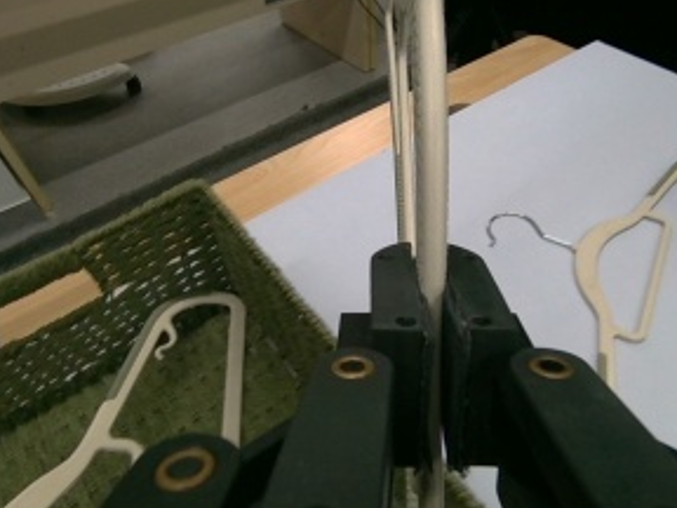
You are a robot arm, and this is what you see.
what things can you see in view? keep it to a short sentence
there's a black gripper, some cream hangers, a green woven basket and a wooden table with a white covering.
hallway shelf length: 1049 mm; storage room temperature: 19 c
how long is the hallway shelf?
the hallway shelf is 1049 mm long.
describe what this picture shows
a dark gripper holds a cream-coloured hanger above a table, with another hanger in a green woven basket on the left and one more on the white surface to the right.
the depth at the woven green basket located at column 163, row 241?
0.359 m
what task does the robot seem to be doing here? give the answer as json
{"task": "moving hangers between the table and the basket"}
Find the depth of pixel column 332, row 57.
1.925 m
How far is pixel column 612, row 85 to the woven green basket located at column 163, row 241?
0.569 m
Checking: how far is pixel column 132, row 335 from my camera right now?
0.392 m
